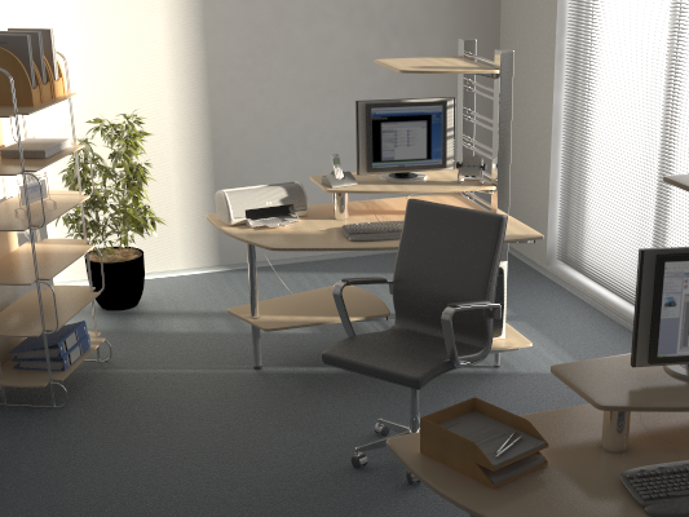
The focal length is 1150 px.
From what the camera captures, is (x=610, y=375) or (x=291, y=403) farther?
(x=291, y=403)

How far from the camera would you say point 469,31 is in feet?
24.9

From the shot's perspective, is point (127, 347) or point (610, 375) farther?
point (127, 347)

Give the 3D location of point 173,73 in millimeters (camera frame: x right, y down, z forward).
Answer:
(-1008, -1101, 7122)

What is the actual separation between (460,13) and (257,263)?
6.85ft

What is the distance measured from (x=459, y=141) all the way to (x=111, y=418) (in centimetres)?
236

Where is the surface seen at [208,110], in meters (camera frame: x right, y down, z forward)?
(-0.82, -0.90, 7.24)

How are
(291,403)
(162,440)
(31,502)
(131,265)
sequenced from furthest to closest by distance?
1. (131,265)
2. (291,403)
3. (162,440)
4. (31,502)

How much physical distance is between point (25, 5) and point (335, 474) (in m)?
3.50

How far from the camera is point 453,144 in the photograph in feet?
19.7

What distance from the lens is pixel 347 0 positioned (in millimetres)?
7308

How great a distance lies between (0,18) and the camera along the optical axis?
229 inches

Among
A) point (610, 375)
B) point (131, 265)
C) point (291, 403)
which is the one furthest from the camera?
point (131, 265)

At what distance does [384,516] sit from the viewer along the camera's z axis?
445cm

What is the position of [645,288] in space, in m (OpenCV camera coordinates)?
(0.90, 0.09, 3.36)

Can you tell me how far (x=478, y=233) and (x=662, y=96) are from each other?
1.80 meters

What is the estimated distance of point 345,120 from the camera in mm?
7518

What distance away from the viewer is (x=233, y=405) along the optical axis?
551 centimetres

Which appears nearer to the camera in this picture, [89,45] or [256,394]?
[256,394]

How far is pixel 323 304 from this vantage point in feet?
19.7

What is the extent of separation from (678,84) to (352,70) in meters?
2.33

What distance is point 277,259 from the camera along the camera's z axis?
25.1 feet

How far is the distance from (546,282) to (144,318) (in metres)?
2.46
